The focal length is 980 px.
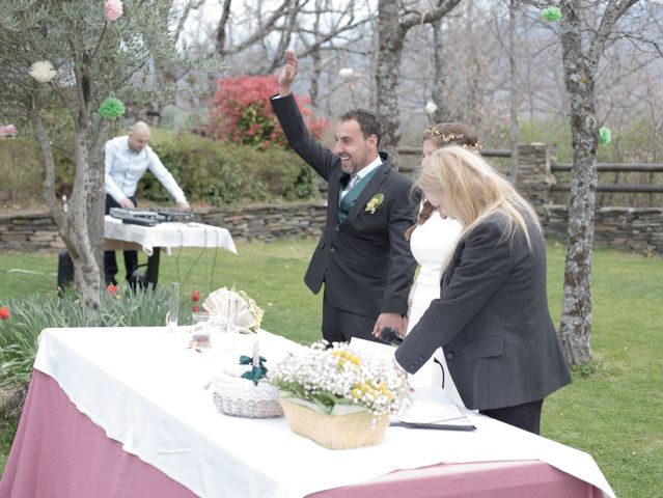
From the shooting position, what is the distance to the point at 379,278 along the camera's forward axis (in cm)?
510

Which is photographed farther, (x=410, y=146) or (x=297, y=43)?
(x=297, y=43)

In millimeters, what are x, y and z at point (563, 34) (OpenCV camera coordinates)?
(1693, -1561, 7163)

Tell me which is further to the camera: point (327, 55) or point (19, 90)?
point (327, 55)

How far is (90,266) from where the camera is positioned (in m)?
6.76

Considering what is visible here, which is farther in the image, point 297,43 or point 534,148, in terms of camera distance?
point 297,43

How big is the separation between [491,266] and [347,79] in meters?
27.4

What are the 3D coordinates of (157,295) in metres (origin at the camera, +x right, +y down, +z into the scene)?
(-1.19, 0.31, 6.70)

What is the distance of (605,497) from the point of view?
2.96 metres

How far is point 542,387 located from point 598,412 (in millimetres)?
3454

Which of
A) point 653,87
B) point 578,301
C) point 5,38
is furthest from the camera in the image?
point 653,87

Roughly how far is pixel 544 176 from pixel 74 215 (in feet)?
41.6

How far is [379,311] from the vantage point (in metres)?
5.05

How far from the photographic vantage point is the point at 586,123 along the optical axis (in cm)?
726

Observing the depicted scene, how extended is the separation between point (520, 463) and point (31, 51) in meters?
4.48

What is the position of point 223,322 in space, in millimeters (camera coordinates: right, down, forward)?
(-497, 337, 4528)

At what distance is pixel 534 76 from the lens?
3559 cm

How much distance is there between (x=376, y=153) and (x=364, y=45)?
80.0 feet

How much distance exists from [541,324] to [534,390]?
0.22 meters

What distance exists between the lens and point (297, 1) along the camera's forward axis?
73.5ft

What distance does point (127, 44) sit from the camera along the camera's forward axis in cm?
636

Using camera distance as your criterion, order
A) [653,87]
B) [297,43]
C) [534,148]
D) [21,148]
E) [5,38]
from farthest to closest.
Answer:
[297,43] → [653,87] → [534,148] → [21,148] → [5,38]

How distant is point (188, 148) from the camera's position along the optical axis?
16.1m
